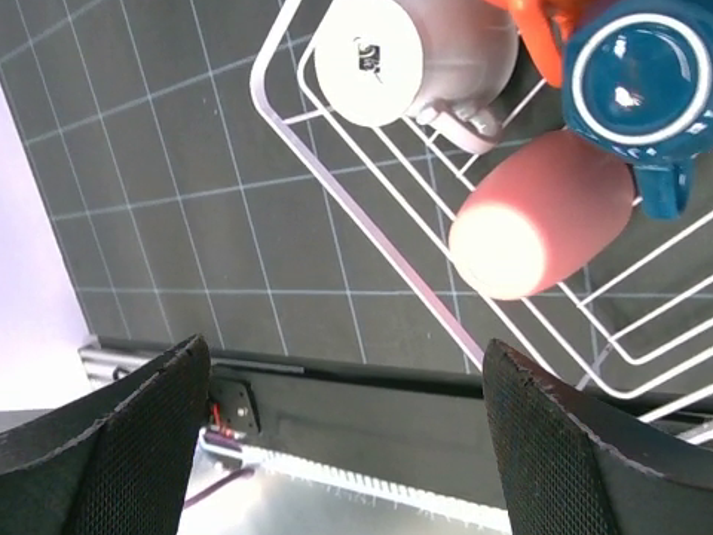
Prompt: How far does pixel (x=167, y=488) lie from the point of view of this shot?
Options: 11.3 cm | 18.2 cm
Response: 11.3 cm

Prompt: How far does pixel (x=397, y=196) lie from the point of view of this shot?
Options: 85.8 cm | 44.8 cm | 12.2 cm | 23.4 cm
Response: 44.8 cm

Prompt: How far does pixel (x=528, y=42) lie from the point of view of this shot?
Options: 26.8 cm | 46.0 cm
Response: 26.8 cm

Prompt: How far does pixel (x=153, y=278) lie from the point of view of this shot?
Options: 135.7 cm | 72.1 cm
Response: 72.1 cm

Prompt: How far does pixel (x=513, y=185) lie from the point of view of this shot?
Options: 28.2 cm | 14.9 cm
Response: 28.2 cm

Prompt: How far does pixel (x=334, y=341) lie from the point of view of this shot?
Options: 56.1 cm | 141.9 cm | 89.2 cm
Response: 56.1 cm

